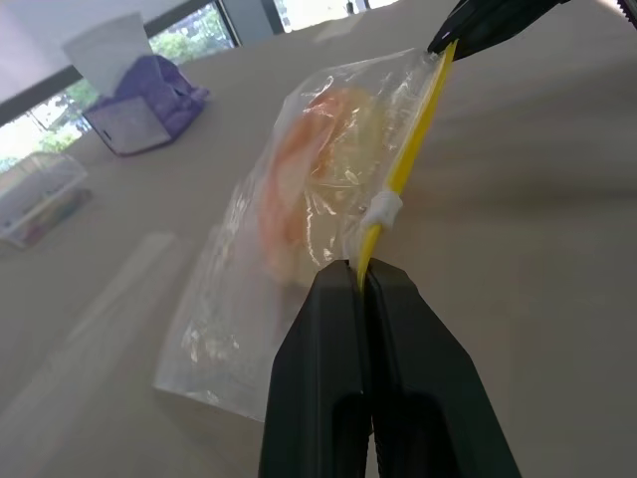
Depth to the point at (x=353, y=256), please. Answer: 8.8 cm
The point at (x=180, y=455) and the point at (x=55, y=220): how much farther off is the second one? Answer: 23.6 cm
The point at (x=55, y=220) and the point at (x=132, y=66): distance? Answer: 19.4 cm
